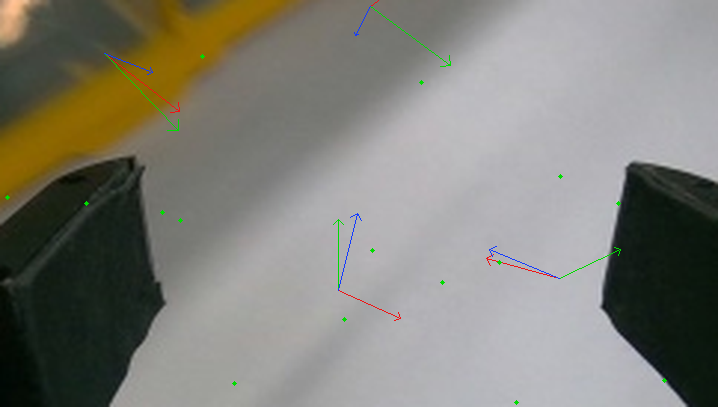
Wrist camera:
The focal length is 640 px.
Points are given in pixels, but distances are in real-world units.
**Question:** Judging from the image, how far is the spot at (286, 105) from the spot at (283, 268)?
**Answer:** roughly 8.8 cm

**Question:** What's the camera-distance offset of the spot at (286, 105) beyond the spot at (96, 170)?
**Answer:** roughly 20.4 cm

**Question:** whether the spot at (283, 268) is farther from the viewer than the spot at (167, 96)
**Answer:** no

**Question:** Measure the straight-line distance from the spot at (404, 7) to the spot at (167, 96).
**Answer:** roughly 13.6 cm

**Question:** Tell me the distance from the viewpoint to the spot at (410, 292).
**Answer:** roughly 25.0 cm

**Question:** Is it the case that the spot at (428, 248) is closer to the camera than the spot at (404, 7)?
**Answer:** yes

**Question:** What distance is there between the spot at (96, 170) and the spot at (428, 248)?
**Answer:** roughly 17.8 cm

